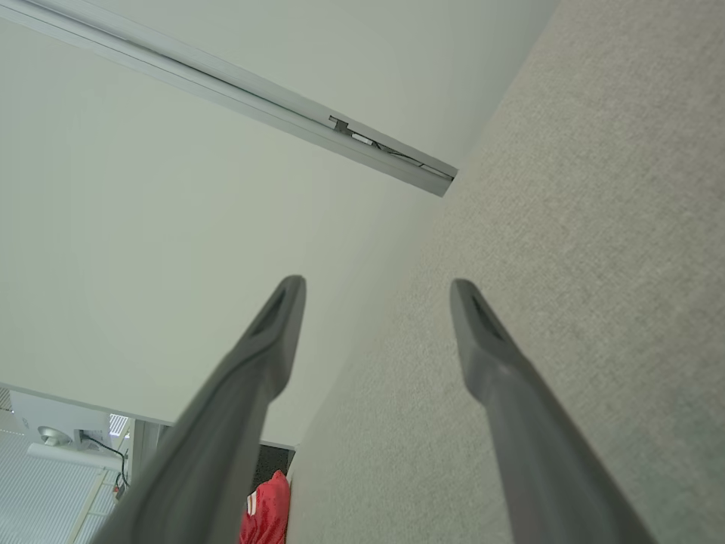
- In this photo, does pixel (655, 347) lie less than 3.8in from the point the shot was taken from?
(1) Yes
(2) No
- (2)
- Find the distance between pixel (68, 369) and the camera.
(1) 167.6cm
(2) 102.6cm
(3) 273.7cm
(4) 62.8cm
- (2)
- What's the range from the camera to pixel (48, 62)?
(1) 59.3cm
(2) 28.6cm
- (1)
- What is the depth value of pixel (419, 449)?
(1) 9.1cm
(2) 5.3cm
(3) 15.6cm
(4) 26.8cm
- (4)
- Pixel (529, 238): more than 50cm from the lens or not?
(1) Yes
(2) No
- (2)
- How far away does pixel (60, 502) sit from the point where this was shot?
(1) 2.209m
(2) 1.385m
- (1)
